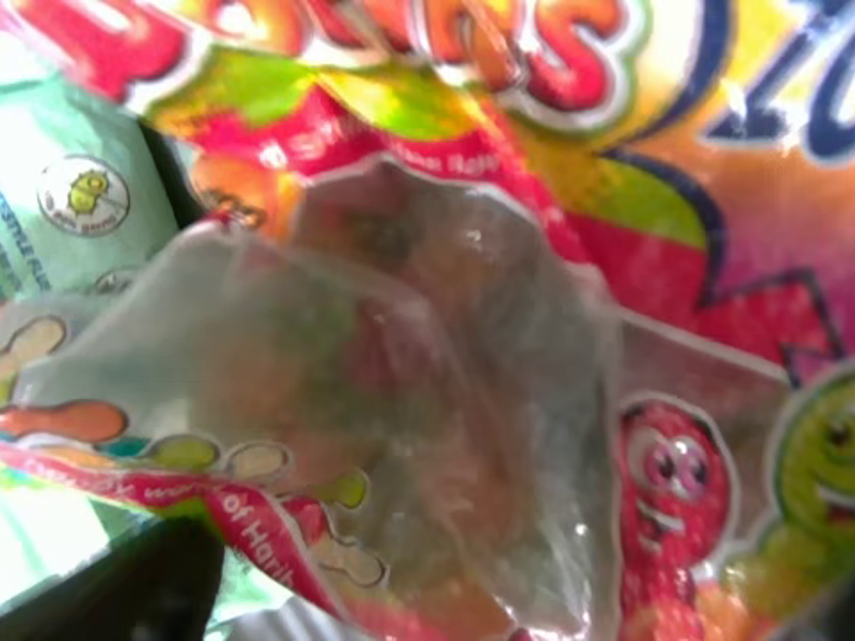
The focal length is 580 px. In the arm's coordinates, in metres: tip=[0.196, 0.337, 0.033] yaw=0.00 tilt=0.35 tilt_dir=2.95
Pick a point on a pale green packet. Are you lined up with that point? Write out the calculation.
Pale green packet: pixel (27, 154)
Where the gripper would land: (473, 527)
Offset right in the picture ~ -0.076 m
Offset up in the picture ~ 0.057 m
Picture right, in the arm's axes = (cos(yaw), sin(yaw)) = (cos(0.00), sin(0.00)) = (1.000, 0.000)
Picture up, in the arm's axes = (-sin(yaw), cos(yaw)) = (0.000, 1.000)
Move = offset right * picture right + offset up * picture up = -0.076 * (1.000, 0.000) + 0.057 * (0.000, 1.000) = (-0.076, 0.057) m
Goal = tip + move = (0.196, 0.337) + (-0.076, 0.057) = (0.120, 0.394) m
Distance to move = sqrt((-0.076)**2 + 0.057**2) = 0.095 m
Lined up (within 0.02 m)? 0.095 >= 0.02, so no
